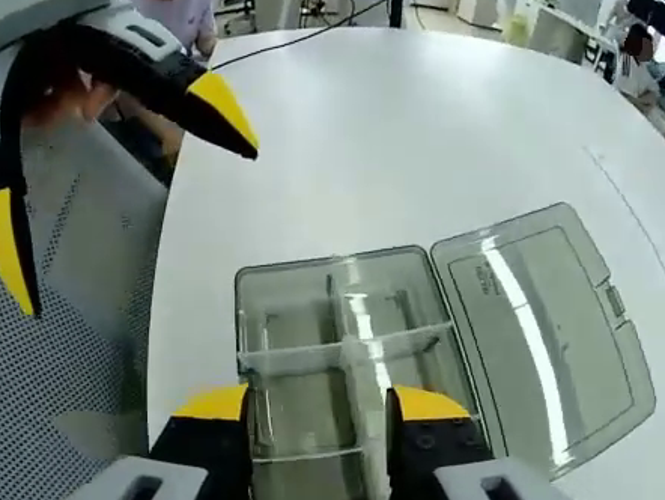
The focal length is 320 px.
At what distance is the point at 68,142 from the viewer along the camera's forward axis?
17.4 centimetres

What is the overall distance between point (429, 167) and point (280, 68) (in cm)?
30.2

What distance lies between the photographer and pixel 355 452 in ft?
0.53

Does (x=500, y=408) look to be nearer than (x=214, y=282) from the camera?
Yes

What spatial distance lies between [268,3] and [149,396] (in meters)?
2.45

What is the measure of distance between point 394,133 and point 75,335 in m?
0.36

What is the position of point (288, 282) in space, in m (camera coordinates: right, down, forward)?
(-0.027, 0.020, 0.194)

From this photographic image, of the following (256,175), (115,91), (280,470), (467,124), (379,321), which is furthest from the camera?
(467,124)

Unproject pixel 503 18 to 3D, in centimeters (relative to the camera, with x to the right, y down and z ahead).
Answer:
(232.8, -299.6, 288.6)

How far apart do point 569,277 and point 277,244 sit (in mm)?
218

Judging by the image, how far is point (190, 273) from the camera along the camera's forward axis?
0.23 meters

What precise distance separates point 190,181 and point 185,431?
10.55 inches

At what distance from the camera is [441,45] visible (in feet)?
1.80

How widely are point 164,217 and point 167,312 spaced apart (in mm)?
98

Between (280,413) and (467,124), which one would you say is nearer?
(280,413)

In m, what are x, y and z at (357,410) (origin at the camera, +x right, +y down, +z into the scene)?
(0.017, 0.098, 0.177)

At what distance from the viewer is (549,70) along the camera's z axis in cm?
58.0

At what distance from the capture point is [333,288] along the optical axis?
214mm

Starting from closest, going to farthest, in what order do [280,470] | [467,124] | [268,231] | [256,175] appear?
[280,470] < [268,231] < [256,175] < [467,124]

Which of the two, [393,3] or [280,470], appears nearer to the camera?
[280,470]

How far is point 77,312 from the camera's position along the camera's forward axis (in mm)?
171

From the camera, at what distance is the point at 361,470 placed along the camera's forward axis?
0.15m

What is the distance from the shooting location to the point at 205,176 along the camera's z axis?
0.29m
